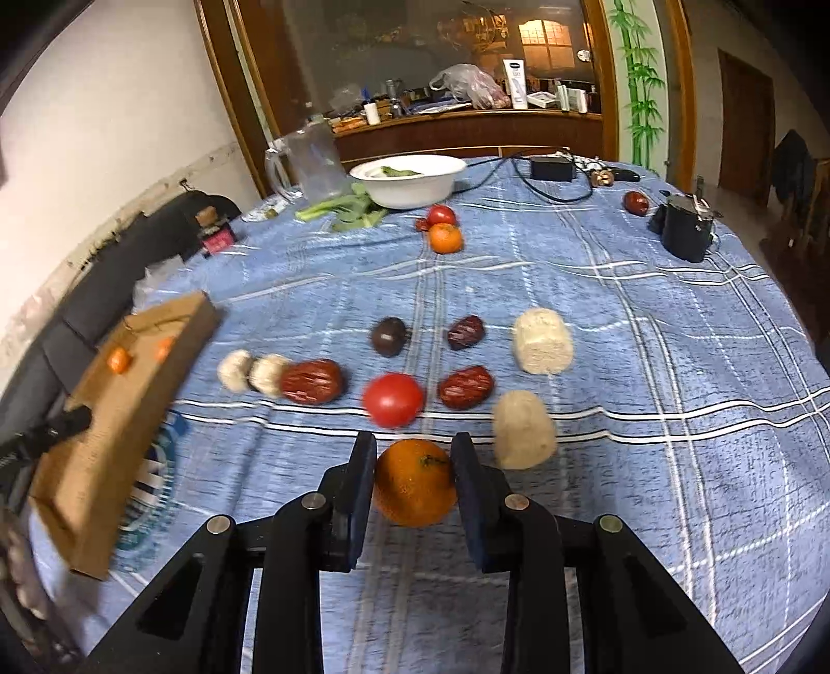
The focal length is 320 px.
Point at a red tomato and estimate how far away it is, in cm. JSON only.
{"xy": [393, 398], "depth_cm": 16.1}
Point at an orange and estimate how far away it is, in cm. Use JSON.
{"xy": [413, 474], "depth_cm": 10.6}
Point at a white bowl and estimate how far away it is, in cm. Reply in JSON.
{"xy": [402, 193], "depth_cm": 35.0}
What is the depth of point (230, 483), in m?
0.165
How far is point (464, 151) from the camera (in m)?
0.785
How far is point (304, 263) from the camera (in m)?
0.337
